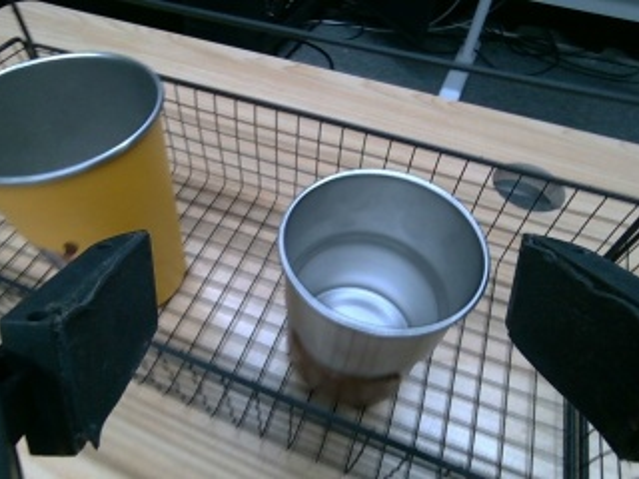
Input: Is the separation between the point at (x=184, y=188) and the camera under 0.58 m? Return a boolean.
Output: True
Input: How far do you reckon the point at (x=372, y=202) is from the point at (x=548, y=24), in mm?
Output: About 2074 mm.
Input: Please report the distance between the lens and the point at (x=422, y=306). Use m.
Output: About 0.219 m.
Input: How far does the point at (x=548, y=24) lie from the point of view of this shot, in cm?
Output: About 184.3 cm.
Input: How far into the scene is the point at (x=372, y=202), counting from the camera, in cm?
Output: About 20.1 cm.
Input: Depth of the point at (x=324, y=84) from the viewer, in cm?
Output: About 38.3 cm.
